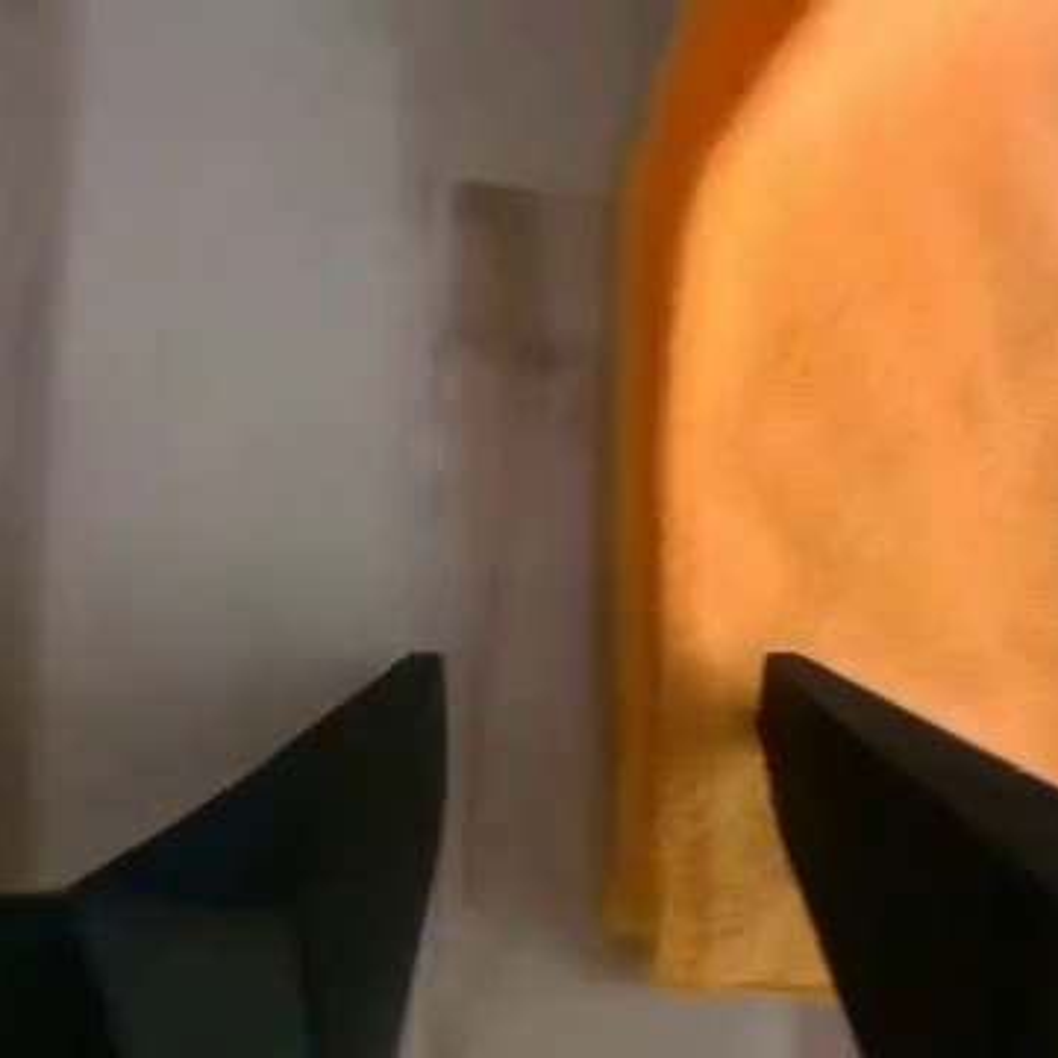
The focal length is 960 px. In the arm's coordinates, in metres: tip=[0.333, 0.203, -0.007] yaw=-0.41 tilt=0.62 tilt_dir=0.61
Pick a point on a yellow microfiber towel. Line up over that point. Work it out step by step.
Yellow microfiber towel: at (1033, 351)
Where the gripper would land: (615, 695)
Gap right in the image ≈ 0.065 m
Gap up in the image ≈ 0.048 m
Image right, in the arm's axes = (cos(yaw), sin(yaw)) = (cos(-0.41), sin(-0.41)) = (0.917, -0.399)
Image up, in the arm's axes = (-sin(yaw), cos(yaw)) = (0.399, 0.917)
Move = gap right · image right + gap up · image up = 0.065 · (0.917, -0.399) + 0.048 · (0.399, 0.917) = (0.079, 0.018) m
Goal = tip + move = (0.333, 0.203) + (0.079, 0.018) = (0.412, 0.221) m
Length of the move = √(0.079² + 0.018²) = 0.081 m
Already lined up (within 0.02 m)? 0.081 ≥ 0.02, so no
